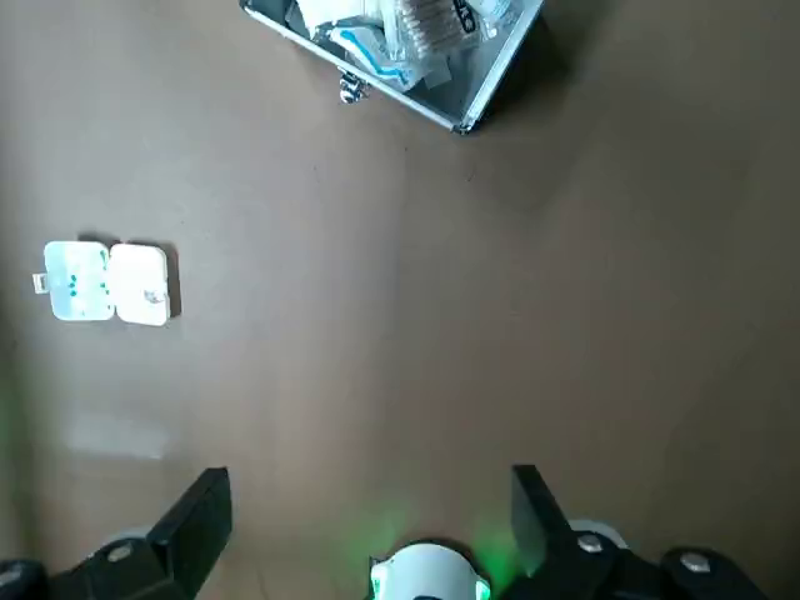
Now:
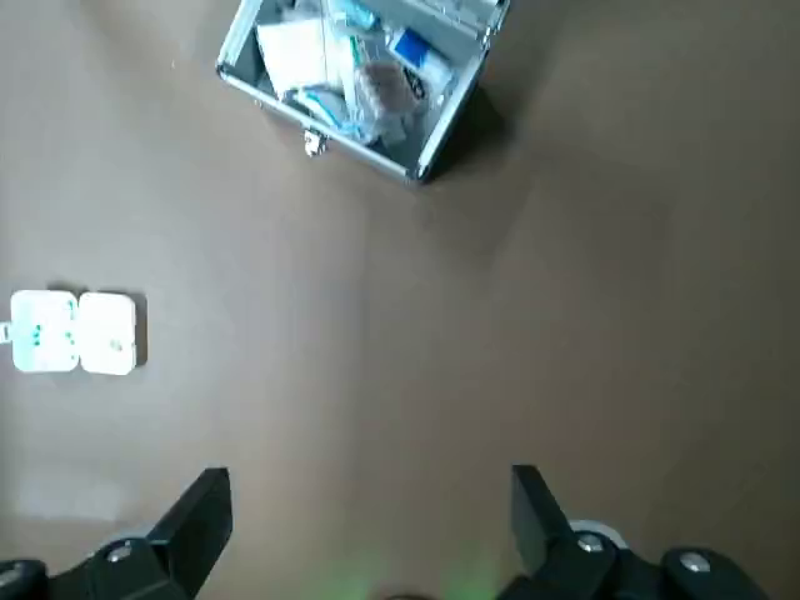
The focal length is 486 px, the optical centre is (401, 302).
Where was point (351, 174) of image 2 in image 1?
[390, 120]
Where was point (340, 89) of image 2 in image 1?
[379, 21]
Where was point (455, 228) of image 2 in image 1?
[502, 182]
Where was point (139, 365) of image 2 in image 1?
[173, 317]
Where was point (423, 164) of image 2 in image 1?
[472, 117]
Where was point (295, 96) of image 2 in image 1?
[329, 34]
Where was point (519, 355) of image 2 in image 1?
[563, 320]
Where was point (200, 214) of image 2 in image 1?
[228, 162]
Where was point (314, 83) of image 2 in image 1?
[350, 16]
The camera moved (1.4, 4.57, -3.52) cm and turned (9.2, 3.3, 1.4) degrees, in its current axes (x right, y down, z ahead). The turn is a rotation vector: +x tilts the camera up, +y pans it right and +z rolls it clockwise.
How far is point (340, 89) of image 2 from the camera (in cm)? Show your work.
In image 1: (379, 21)
Lens distortion: small
Corrected for the turn = (379, 21) rotated by (-9.2, -3.3, -1.4) degrees = (348, 117)
Parallax in y = 117 - 89 = 28 px
Pixels from centre = 117 - 302 = -185 px
Depth = (focal length * move down - pixels from centre * move ahead) / parallax = (486 * 4.57 - (-185) * (-3.52)) / 28 = (2221.02 - 651.2) / 28 = 1569.82 / 28 = 56.1 cm
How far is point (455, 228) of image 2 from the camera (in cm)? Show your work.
In image 1: (502, 182)
Lens distortion: small
Corrected for the turn = (502, 182) rotated by (-9.2, -3.3, -1.4) degrees = (469, 261)
Parallax in y = 261 - 228 = 33 px
Pixels from centre = 261 - 302 = -41 px
Depth = (focal length * move down - pixels from centre * move ahead) / parallax = (486 * 4.57 - (-41) * (-3.52)) / 33 = (2221.02 - 144.32) / 33 = 2076.7 / 33 = 62.9 cm
